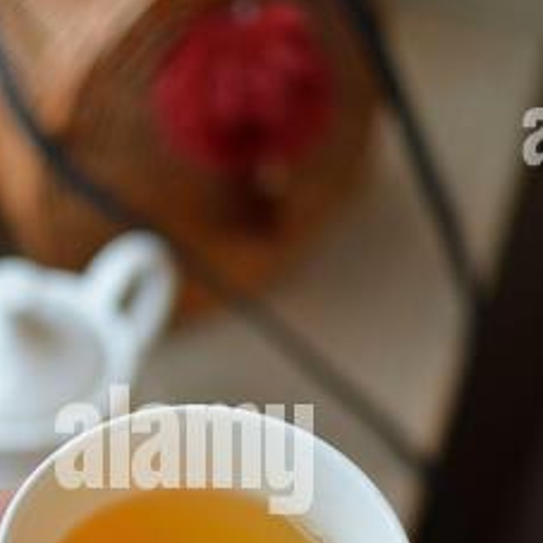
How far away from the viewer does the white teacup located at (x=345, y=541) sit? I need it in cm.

Approximately 51.4 cm.

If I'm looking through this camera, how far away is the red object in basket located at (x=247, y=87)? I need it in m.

0.906 m from the camera.

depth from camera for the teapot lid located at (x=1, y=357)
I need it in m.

Looks like 0.808 m.

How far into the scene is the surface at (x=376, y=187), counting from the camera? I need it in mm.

1066 mm from the camera.

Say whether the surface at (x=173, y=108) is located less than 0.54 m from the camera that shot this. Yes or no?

No.

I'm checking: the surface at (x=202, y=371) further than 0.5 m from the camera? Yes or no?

Yes.

